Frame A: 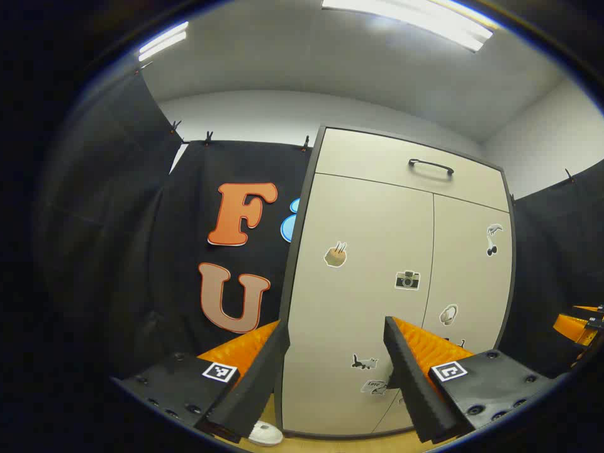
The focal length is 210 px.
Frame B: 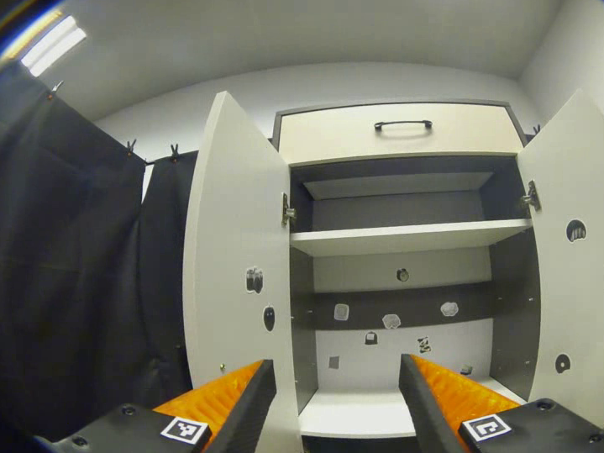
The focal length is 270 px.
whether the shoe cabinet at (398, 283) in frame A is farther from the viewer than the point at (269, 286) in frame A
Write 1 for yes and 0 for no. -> 0
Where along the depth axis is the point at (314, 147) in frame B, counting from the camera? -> Approximately 36.9 centimeters.
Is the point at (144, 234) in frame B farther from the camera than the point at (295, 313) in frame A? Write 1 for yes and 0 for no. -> 1
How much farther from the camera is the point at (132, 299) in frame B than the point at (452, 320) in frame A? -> 51.6 centimeters.
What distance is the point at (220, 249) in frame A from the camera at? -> Approximately 82.6 centimeters.
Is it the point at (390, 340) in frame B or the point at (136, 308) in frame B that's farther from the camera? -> The point at (136, 308) in frame B.
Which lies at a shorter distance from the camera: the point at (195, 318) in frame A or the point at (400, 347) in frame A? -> The point at (400, 347) in frame A.
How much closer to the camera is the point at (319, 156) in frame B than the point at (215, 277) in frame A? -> 43.1 centimeters.
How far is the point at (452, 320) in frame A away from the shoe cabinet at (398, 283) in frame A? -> Approximately 16.3 centimeters.
